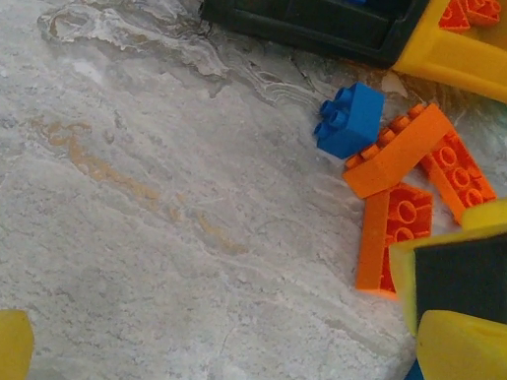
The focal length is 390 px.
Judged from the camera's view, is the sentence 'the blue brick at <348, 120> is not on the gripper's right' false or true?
False.

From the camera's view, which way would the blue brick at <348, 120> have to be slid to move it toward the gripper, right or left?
Left.

